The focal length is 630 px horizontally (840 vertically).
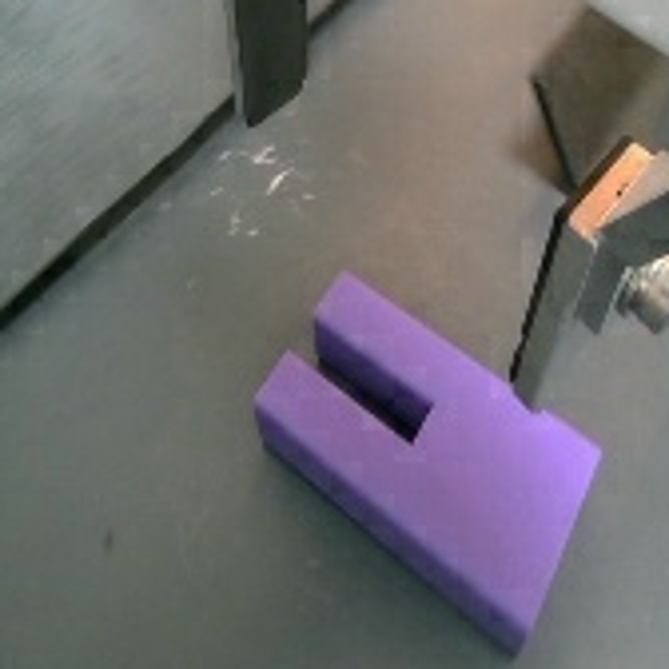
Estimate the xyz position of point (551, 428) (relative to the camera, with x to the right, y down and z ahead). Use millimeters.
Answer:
(69, 22, 196)

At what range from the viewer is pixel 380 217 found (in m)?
0.268

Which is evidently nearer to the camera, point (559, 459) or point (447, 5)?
point (559, 459)

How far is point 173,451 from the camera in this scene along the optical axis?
223 millimetres

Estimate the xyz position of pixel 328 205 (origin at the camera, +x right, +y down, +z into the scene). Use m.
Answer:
(-0.002, -0.042, 0.273)

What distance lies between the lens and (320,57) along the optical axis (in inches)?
12.63

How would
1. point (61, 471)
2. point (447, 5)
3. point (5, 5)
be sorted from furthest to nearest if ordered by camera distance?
point (447, 5) → point (5, 5) → point (61, 471)

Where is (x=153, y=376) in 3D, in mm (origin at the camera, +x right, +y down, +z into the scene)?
(-68, 12, 238)

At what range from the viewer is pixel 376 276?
254 mm

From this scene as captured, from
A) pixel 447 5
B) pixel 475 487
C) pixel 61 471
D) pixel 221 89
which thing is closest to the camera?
pixel 475 487

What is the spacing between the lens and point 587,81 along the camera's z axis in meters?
0.263

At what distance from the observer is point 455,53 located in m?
0.317

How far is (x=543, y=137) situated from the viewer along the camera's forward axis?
0.935 feet

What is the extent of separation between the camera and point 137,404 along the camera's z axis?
233 mm

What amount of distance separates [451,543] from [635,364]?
0.321 ft

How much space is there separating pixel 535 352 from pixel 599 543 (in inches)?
3.81

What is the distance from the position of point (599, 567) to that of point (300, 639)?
0.096 metres

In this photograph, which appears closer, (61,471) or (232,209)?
(61,471)

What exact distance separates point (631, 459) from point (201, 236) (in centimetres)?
18.1

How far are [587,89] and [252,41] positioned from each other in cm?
17.0

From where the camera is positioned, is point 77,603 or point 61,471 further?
point 61,471

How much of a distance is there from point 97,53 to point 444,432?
18.9 centimetres

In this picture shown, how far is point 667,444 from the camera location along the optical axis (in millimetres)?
213
